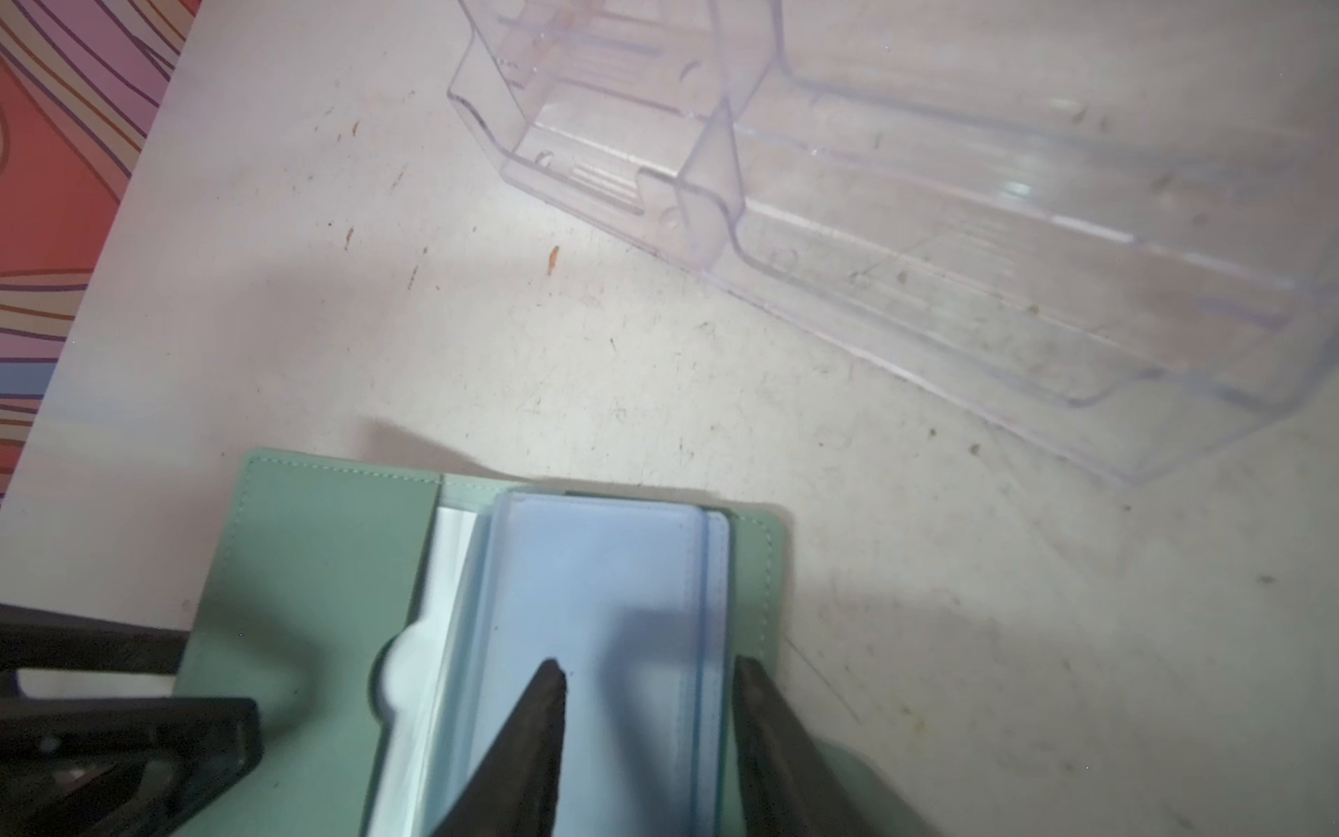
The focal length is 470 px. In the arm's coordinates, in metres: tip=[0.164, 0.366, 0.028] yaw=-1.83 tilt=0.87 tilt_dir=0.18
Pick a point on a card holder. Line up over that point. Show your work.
Card holder: pixel (326, 580)
Spot straight below the gripper: (658, 675)
Gap right in the image ~ -0.091 m
Gap up in the image ~ 0.019 m
Image right, in the arm's axes = (cos(yaw), sin(yaw)) = (cos(-1.83), sin(-1.83)) = (-0.256, -0.967)
Image up, in the arm's axes = (-sin(yaw), cos(yaw)) = (0.967, -0.256)
Move = gap right * image right + gap up * image up = -0.091 * (-0.256, -0.967) + 0.019 * (0.967, -0.256) = (0.042, 0.083) m
New position = tip + move = (0.164, 0.366) + (0.042, 0.083) = (0.206, 0.449) m
Length of the move = sqrt(0.042**2 + 0.083**2) = 0.093 m
Lined up to begin with (within 0.02 m)? 0.093 >= 0.02, so no
